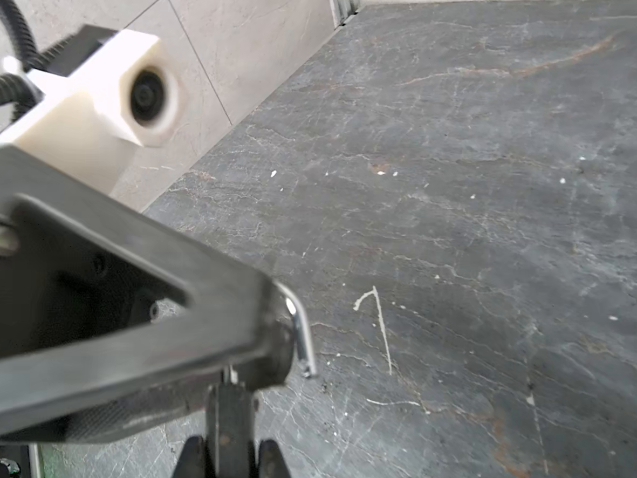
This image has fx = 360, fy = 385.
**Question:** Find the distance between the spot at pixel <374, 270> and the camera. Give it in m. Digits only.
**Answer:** 0.328

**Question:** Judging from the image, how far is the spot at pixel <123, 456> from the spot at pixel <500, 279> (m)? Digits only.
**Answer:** 0.329

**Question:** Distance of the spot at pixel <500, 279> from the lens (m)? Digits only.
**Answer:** 0.295

